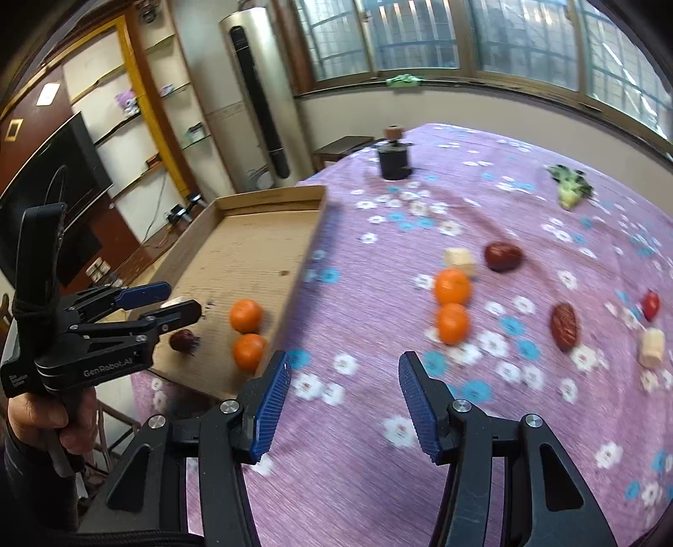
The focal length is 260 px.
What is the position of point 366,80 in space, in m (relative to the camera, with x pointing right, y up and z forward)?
(0.156, 1.405, 1.316)

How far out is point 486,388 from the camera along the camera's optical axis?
165 millimetres

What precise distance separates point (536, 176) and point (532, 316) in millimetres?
348

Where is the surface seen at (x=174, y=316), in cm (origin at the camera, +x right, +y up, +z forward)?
(-11.9, -1.9, 15.5)

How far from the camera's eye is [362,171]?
451 mm

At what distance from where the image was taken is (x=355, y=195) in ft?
1.30

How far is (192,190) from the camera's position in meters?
1.67

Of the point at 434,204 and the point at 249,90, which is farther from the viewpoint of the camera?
the point at 249,90

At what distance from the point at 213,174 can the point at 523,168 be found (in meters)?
2.10

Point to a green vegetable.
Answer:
(570,187)

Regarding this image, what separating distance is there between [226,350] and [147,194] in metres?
2.05

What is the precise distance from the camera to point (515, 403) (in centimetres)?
15.0

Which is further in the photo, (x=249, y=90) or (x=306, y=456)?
(x=249, y=90)

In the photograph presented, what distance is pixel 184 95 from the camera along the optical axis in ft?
4.10

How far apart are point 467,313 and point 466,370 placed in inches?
1.75

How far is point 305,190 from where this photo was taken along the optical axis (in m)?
0.36

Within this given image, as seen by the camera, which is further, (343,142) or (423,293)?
(343,142)

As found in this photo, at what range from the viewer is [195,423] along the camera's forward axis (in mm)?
68
